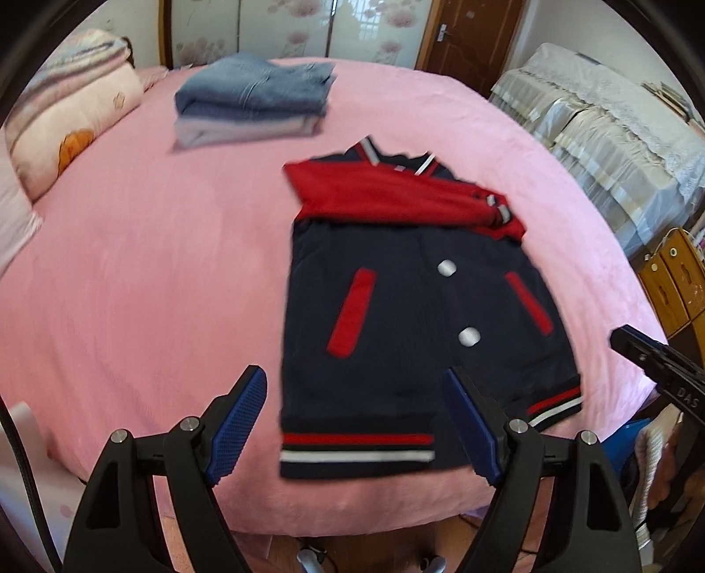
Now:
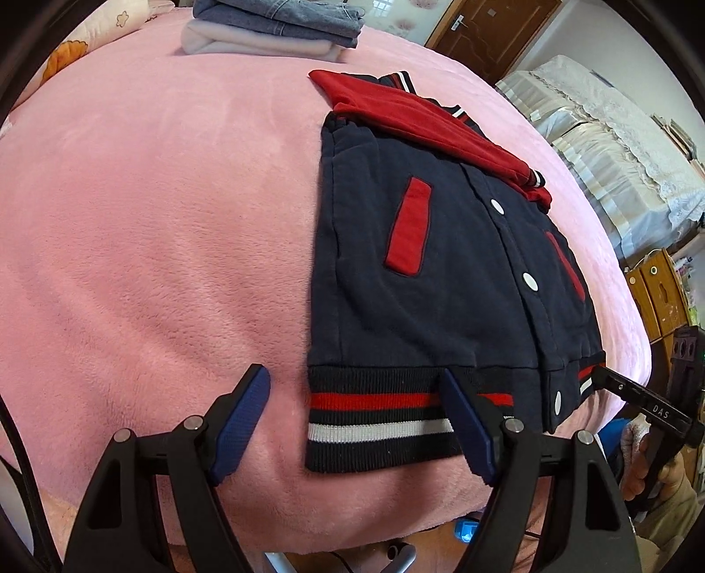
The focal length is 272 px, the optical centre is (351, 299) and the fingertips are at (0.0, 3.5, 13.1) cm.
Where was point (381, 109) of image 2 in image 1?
[340, 198]
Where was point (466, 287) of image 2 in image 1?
[395, 357]
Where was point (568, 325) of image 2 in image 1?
[522, 364]
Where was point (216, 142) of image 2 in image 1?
[214, 265]
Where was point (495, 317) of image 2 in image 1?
[421, 377]
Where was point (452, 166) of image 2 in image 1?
[407, 236]
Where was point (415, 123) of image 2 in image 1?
[370, 203]
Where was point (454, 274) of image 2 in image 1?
[388, 348]
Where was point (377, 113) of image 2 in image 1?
[334, 206]
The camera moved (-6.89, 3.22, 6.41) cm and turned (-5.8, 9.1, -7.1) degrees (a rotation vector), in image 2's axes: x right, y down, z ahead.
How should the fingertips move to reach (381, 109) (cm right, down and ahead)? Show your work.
Same point in image 1: (340, 198)
Lens distortion: too large to triangulate
Estimated depth ≈ 20.8 cm
Right of the camera ≈ 2.8 cm
Down from the camera ≈ -17.7 cm
From the fingertips = (right, down, depth) − fingertips = (2.8, -17.7, 20.8) − (0.0, 3.5, 13.1) = (2.8, -21.2, 7.7) cm
If I closed now, would that point be between the fingertips? no
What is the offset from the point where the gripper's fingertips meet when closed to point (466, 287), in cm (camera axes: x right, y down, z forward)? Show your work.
Same point in image 1: (395, 357)
Lens distortion: small
Corrected for the turn = (395, 357) rotated by (5.8, -9.1, 7.1) degrees = (346, 330)
Disparity in x = 346 − 466 = -120 px
Pixels from centre = 346 − 351 = -5 px
Depth = (focal length × move right − pixels from centre × move ahead) ÷ disparity = (272 × (-6.89) − (-5) × 6.41) ÷ (-120) = (-1874.08 − (-32.05)) ÷ (-120) = -1842.03 ÷ (-120) = 15.4 cm
Right of the camera ≈ 7.0 cm
Down from the camera ≈ -0.7 cm
From the fingertips = (right, down, depth) − fingertips = (7.0, -0.7, 15.4) − (0.0, 3.5, 13.1) = (7.0, -4.2, 2.3) cm
If I closed now, would that point be between the fingertips? no
